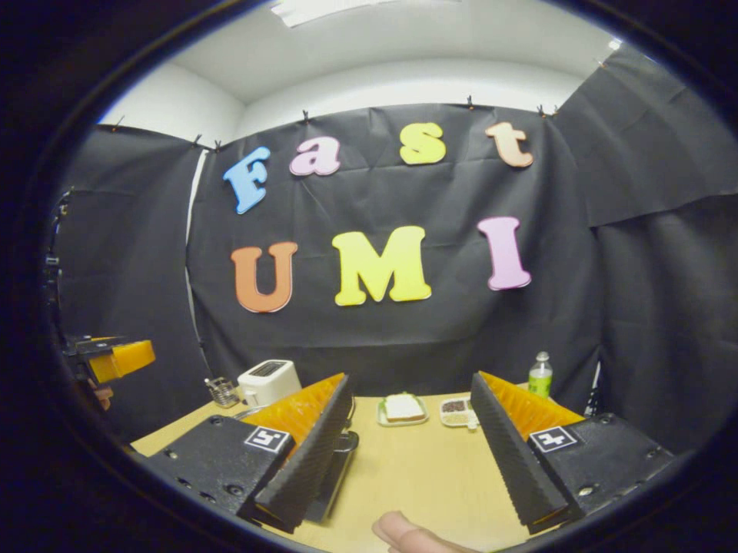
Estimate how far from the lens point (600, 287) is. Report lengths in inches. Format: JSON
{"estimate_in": 26.6}
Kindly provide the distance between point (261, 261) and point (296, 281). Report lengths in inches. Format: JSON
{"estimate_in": 7.3}
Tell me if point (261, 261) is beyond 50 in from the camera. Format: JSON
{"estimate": false}
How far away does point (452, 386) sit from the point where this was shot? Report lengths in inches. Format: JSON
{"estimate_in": 33.0}
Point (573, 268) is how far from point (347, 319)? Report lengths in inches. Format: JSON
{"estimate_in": 36.8}
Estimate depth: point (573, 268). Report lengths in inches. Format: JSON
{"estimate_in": 28.8}
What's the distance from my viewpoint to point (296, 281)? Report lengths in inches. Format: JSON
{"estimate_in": 38.4}
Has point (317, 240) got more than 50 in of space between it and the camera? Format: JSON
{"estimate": false}
